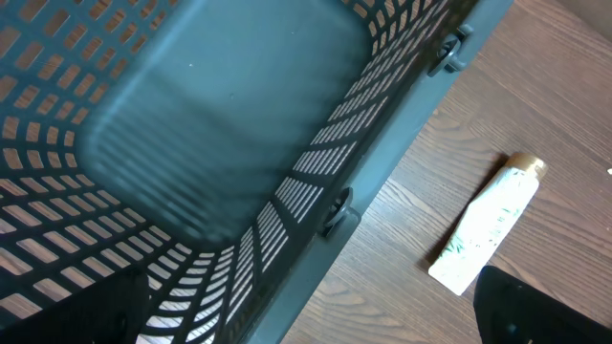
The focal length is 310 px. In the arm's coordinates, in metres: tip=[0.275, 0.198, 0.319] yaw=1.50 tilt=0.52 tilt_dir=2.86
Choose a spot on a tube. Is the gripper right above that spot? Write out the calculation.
Tube: at (488, 225)
Spot straight below the gripper: (288, 236)
Offset right in the picture ≈ 0.287 m
Offset up in the picture ≈ -0.021 m (as if seen from straight overhead; perspective puts the point's pixel above the landing spot)
Picture right, in the arm's axes = (cos(yaw), sin(yaw)) = (cos(1.50), sin(1.50)) = (0.071, 0.997)
Picture up, in the arm's axes = (-sin(yaw), cos(yaw)) = (-0.997, 0.071)
Move = offset right × picture right + offset up × picture up = 0.287 × (0.071, 0.997) + (-0.021) × (-0.997, 0.071) = (0.041, 0.285) m
Goal = tip + move = (0.275, 0.198) + (0.041, 0.285) = (0.316, 0.483) m
Length of the move = √(0.041² + 0.285²) = 0.288 m
Lined up (within 0.02 m)? 0.288 ≥ 0.02, so no
